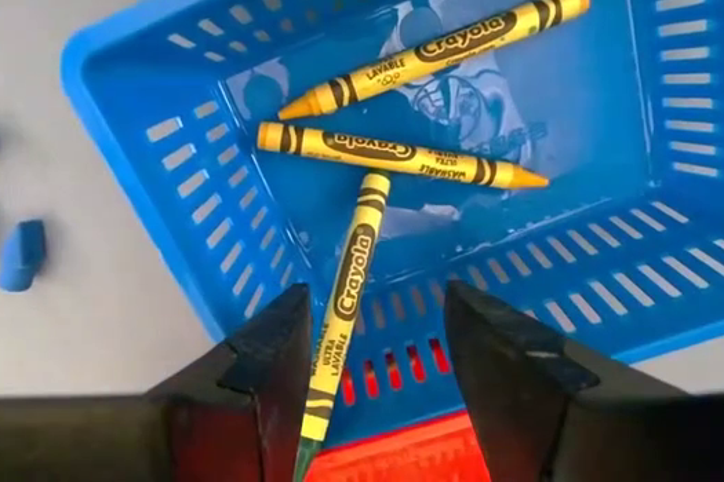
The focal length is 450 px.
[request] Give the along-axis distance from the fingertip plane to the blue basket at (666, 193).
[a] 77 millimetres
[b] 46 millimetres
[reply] b
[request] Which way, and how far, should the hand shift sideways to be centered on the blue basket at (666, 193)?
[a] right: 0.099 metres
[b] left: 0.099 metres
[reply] a
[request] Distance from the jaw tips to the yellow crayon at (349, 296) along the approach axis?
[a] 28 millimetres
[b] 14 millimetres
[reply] b
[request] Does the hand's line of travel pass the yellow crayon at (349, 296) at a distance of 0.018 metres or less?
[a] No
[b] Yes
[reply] b
